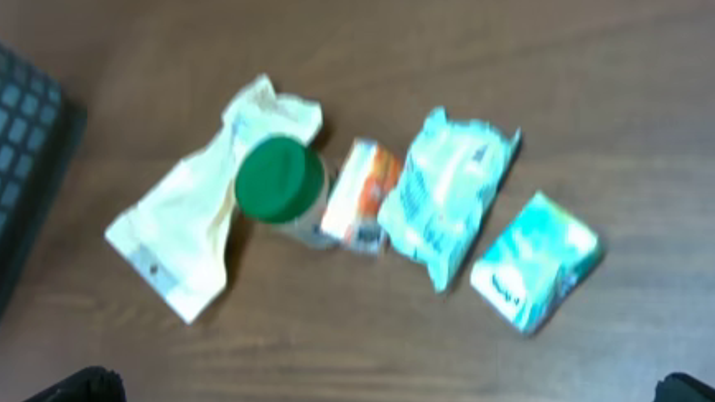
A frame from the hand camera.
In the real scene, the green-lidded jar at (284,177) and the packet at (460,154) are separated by 13.0 centimeters, point to point.
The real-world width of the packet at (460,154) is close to 6.7 centimeters.
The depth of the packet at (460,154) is 39.9 centimeters.
